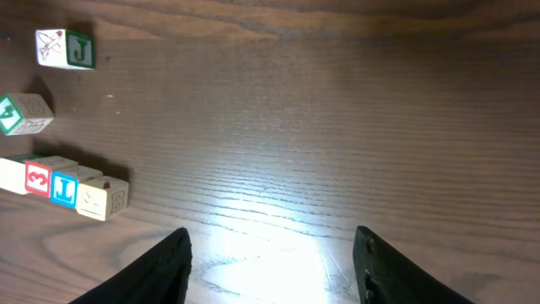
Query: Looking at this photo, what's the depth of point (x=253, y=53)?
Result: 9.0 in from the camera.
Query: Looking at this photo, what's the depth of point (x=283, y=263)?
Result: 9.9 in from the camera.
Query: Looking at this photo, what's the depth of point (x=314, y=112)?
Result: 8.9 in from the camera.
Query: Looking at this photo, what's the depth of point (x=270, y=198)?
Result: 9.6 in from the camera.
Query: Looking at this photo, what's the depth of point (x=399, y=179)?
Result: 8.7 in from the camera.
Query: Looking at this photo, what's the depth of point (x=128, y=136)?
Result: 10.4 in from the camera.
